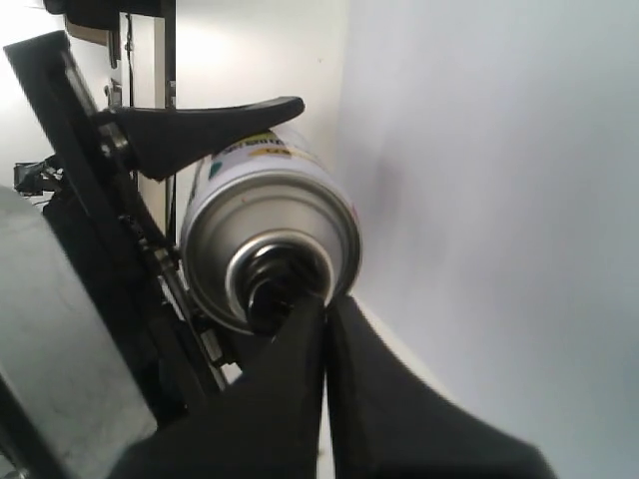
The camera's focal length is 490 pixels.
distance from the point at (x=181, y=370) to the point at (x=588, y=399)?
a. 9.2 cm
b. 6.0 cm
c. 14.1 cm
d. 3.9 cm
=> c.
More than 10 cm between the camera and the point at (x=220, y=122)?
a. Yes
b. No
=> a.
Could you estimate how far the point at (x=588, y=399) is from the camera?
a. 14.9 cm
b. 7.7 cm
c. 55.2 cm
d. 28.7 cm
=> a.
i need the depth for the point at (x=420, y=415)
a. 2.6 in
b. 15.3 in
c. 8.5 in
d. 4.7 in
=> a.
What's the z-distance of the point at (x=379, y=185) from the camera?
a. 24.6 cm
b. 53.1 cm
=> a.
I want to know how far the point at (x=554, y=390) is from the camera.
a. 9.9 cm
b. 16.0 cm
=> b.
